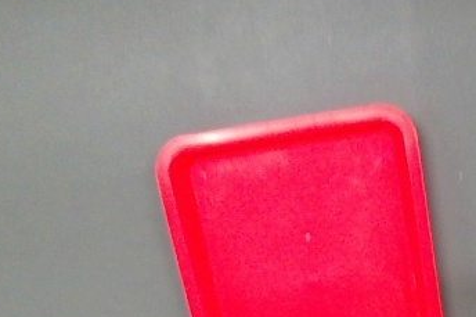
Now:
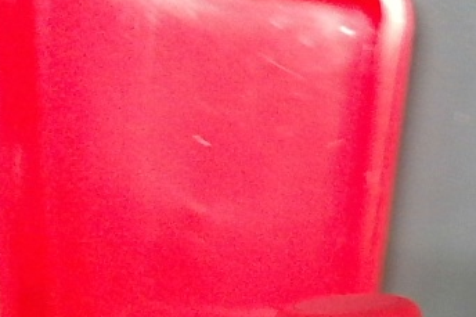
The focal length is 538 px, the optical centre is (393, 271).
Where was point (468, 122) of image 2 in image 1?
[465, 178]
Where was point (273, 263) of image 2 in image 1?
[370, 299]
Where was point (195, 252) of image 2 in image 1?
[319, 307]
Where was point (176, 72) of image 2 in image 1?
[283, 201]
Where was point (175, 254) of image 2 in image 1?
[307, 312]
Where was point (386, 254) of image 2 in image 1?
[439, 272]
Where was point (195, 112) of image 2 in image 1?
[300, 221]
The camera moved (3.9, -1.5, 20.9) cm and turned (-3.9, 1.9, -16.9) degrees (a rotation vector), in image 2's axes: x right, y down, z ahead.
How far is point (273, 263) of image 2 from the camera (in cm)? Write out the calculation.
Match in image 1: (370, 299)
Lens distortion: small
Without the rotation = (370, 299) rotated by (3.9, -1.9, 16.9) degrees = (351, 252)
Disparity in x = 351 - 273 = 78 px
Pixels from centre = 351 - 393 = -42 px
Depth = (focal length * move right - pixels from centre * move ahead) / disparity = (538 * 3.9 - (-42) * 20.9) / 78 = (2098.2 - (-877.8)) / 78 = 2976 / 78 = 38.2 cm
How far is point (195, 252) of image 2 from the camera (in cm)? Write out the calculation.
Match in image 1: (319, 307)
Lens distortion: small
Without the rotation = (319, 307) rotated by (3.9, -1.9, 16.9) degrees = (299, 245)
Disparity in x = 299 - 195 = 104 px
Pixels from centre = 299 - 393 = -94 px
Depth = (focal length * move right - pixels from centre * move ahead) / disparity = (538 * 3.9 - (-94) * 20.9) / 104 = (2098.2 - (-1964.6)) / 104 = 4062.8 / 104 = 39.1 cm
